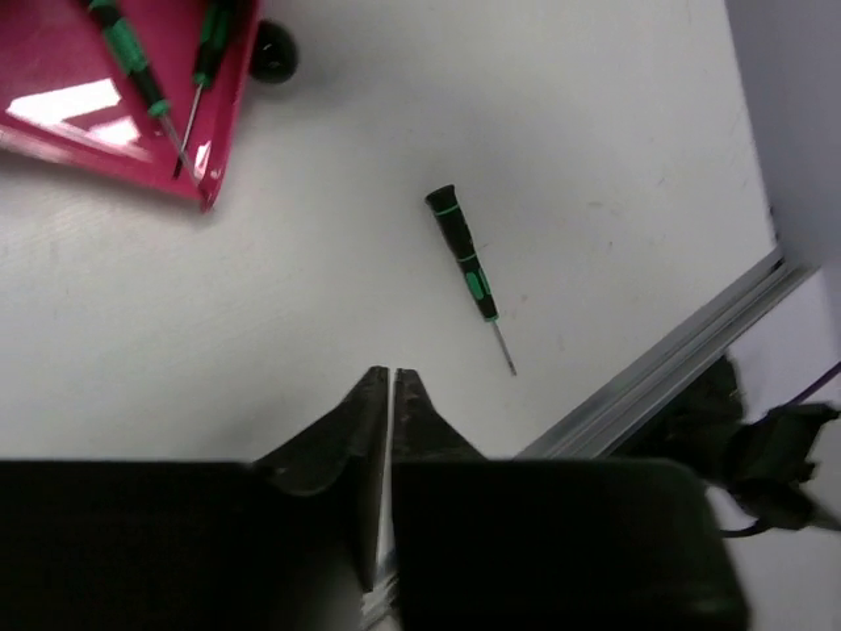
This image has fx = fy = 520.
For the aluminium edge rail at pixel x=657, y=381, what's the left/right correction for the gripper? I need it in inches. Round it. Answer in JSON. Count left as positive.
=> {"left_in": -9}
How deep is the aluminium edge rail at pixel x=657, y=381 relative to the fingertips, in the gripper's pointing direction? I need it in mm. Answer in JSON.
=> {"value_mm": 171}
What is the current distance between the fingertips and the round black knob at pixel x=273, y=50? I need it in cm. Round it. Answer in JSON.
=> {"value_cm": 20}
